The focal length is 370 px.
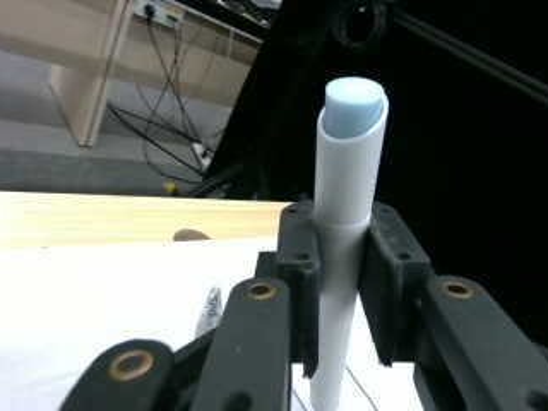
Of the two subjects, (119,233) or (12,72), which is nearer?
(119,233)

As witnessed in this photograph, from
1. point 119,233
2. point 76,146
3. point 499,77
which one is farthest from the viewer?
point 76,146

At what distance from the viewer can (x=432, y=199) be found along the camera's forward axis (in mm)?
1133

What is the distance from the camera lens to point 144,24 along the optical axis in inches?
59.25

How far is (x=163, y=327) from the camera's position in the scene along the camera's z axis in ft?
1.000

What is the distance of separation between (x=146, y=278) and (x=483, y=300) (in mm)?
317

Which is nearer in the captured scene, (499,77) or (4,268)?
(4,268)

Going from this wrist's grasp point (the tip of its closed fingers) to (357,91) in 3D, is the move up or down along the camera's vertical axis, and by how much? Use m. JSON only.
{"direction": "up", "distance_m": 0.031}

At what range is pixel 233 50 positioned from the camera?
1740mm

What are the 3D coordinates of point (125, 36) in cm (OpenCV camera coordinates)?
(-57.4, -66.0, 149.8)

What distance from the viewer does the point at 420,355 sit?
0.076 meters

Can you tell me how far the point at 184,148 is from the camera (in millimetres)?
2078

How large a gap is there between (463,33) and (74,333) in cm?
119.5

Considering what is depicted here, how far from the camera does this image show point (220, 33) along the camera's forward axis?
1660 mm

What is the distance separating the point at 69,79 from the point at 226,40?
739mm

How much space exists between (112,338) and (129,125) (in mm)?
1867

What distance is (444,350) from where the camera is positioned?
6.1 centimetres

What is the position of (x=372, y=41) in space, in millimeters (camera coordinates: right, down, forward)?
(321, -531, 1179)

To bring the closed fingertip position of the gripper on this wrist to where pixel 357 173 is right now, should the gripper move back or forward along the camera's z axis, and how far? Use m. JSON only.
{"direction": "back", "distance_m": 0.030}

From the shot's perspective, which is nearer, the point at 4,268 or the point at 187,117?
the point at 4,268

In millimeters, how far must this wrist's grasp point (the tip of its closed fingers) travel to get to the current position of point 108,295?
254

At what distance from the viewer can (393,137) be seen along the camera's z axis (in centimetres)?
120.3

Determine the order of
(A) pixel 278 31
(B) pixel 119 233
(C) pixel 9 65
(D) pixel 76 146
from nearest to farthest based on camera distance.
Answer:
(B) pixel 119 233 → (A) pixel 278 31 → (D) pixel 76 146 → (C) pixel 9 65

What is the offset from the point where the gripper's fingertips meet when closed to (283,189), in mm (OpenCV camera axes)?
(23, -74, 1401)

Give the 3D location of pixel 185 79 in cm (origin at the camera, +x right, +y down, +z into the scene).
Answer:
(-39.2, -56.7, 171.0)

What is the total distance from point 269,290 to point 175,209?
419 millimetres

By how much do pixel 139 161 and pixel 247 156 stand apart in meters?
0.559
